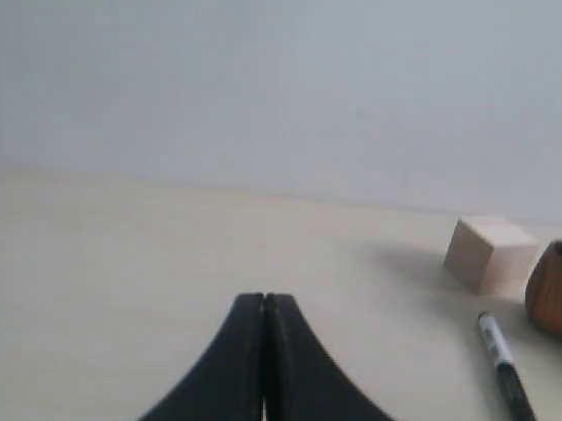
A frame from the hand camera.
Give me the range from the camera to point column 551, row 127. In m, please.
0.675
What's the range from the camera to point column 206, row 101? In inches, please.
25.0
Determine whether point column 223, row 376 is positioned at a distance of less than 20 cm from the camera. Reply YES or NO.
YES
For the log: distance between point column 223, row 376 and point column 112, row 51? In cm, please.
59.9
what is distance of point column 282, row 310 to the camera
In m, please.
0.106
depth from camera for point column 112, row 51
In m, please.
0.602
